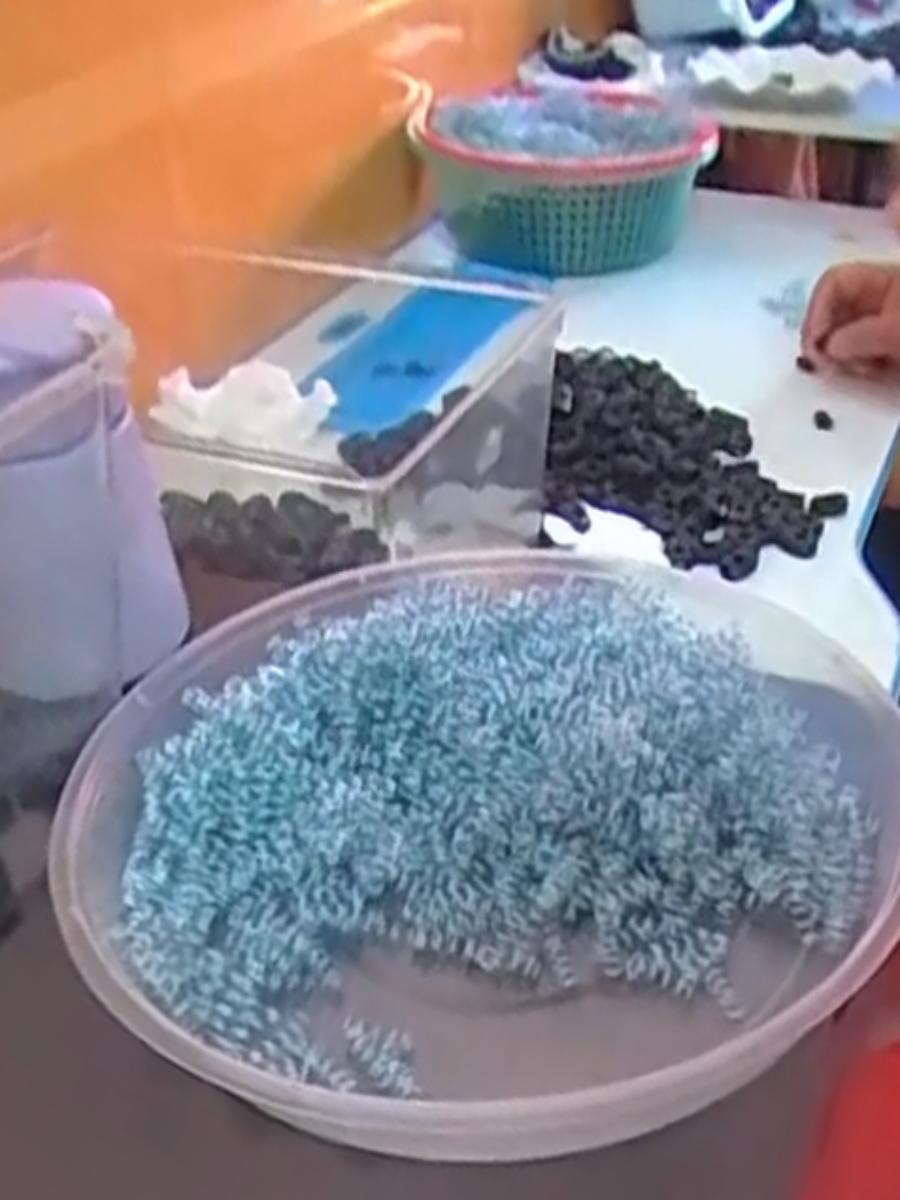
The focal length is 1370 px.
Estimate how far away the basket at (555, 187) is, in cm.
113.5
